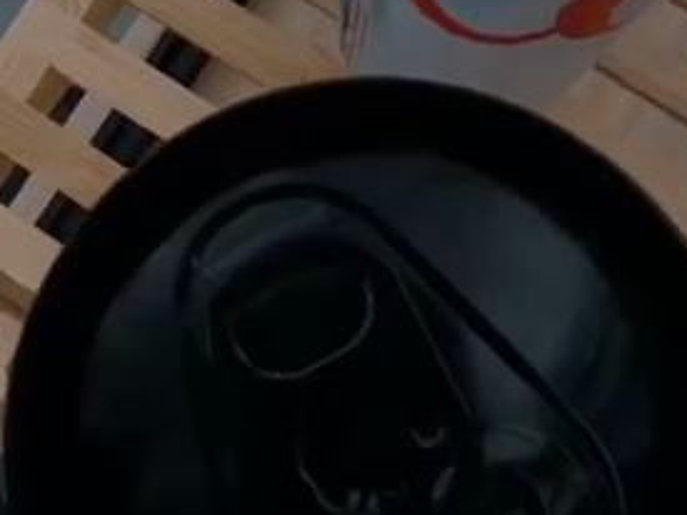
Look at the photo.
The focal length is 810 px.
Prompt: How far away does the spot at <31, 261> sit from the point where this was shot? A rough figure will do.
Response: Approximately 0.21 meters

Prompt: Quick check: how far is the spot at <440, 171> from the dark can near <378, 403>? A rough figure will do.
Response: Approximately 0.02 meters

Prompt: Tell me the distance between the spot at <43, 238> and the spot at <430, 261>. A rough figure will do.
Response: Approximately 0.17 meters

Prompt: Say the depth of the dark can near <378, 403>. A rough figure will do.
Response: Approximately 0.06 meters

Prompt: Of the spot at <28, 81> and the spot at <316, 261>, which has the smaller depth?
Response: The spot at <316, 261>

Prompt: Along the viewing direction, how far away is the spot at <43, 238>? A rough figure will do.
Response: Approximately 0.21 meters

